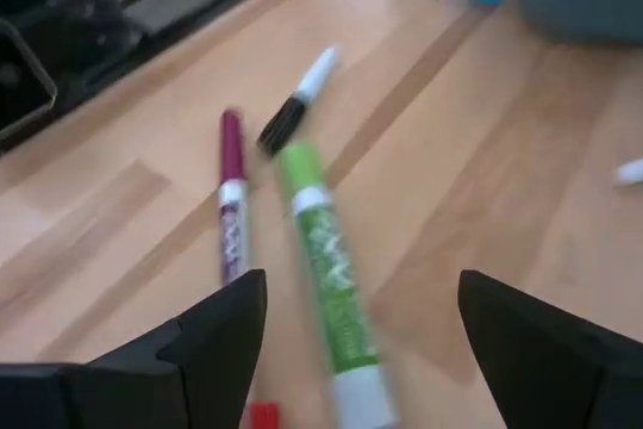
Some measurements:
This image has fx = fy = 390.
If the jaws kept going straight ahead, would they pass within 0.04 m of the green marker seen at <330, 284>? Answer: Yep.
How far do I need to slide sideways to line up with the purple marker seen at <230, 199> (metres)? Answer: left: 0.053
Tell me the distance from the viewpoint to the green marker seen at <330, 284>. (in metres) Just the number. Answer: 0.138
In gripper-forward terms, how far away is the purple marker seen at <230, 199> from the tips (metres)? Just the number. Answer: 0.065
